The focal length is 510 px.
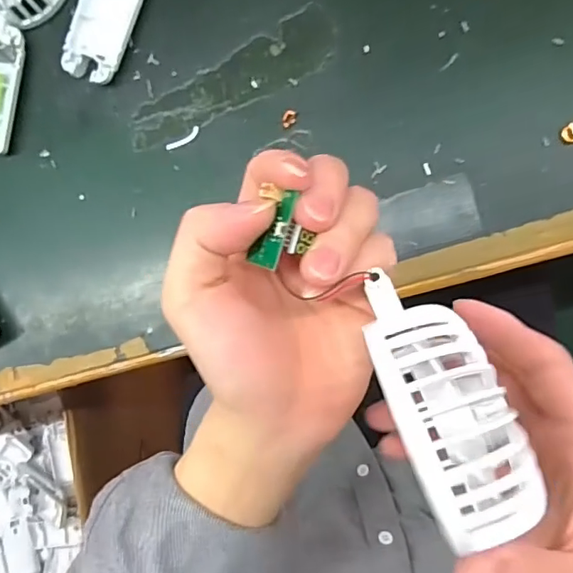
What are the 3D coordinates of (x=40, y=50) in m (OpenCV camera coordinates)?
(-0.193, -0.182, 0.408)

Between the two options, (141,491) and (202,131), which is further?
(202,131)

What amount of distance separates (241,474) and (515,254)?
26.2cm

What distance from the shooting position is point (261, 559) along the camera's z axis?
23.9cm

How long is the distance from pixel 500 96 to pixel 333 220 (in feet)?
0.831

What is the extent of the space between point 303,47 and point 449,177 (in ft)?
0.465

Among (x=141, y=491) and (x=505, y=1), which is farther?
(x=505, y=1)

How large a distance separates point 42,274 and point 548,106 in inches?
15.47

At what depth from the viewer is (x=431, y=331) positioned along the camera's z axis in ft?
0.595

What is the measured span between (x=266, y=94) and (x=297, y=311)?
0.759 ft

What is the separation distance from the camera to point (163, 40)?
15.79 inches

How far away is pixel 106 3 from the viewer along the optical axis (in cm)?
39.6

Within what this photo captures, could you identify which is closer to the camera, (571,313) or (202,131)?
(202,131)

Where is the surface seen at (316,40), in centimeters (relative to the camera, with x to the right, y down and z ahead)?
(2.0, -17.6, 39.1)

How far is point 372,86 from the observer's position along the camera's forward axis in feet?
1.266

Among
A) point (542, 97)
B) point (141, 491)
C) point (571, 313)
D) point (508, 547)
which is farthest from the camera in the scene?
point (571, 313)

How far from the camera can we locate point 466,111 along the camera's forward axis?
15.00 inches

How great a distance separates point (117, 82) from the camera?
403 mm

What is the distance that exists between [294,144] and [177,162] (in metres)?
0.090

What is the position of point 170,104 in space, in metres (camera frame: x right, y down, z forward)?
(-0.089, -0.137, 0.401)

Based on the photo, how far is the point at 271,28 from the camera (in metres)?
0.395

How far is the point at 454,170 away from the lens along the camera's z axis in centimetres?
38.0

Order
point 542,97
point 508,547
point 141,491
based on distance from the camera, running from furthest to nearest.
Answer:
point 542,97
point 141,491
point 508,547
